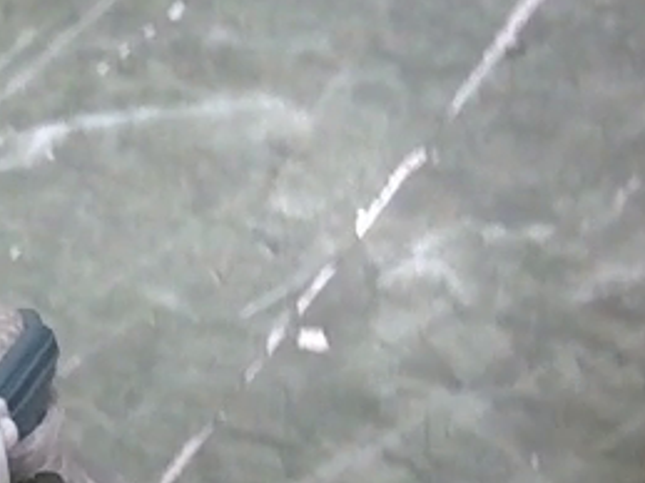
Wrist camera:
**Range to point (305, 312) in centimetres? Tell me briefly.**
31.7 cm.

**Is point (252, 83) less than 80 cm out from the lens?**
yes

**Estimate the distance from the camera to point (78, 123). In centimetres, please. Tell me briefly.**
36.2 cm from the camera.

**how far is point (506, 138) from point (252, 83) in real life
In centimetres, please. Tell me briefly.**
My estimate is 8.0 cm.

**Estimate the camera's range to point (514, 426). In centimetres, please. Tell me briefly.**
Somewhere near 29.2 cm.

**Calculate the distance from point (305, 312) to point (514, 426). In centimetres, please. Tell me briefly.**
Roughly 6.5 cm in a straight line.

